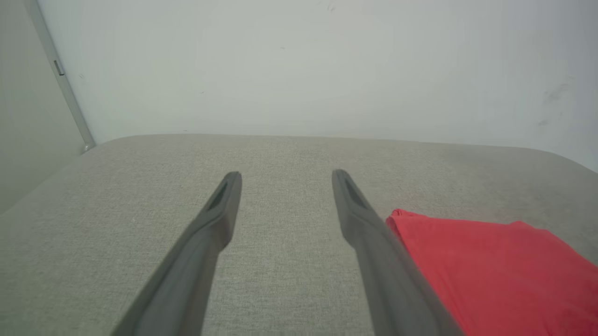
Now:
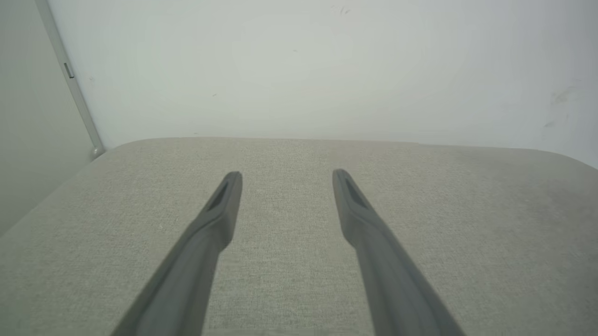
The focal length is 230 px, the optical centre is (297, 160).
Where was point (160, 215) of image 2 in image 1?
[135, 209]
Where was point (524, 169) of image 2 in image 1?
[509, 166]
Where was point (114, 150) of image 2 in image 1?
[102, 145]
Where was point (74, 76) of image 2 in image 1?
[64, 74]
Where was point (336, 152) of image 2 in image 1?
[318, 149]
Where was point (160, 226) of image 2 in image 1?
[132, 219]
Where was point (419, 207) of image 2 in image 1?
[394, 203]
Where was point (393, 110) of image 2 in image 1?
[382, 107]
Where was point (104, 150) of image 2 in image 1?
[95, 145]
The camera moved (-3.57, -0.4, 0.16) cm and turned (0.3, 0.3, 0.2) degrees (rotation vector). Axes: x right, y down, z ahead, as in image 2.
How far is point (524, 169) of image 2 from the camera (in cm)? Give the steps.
In image 1: (509, 166)
Lens distortion: too large to triangulate
Estimated depth: about 43.1 cm
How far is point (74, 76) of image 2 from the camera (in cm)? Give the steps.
In image 1: (64, 74)
Lens distortion: too large to triangulate
Estimated depth: about 55.2 cm
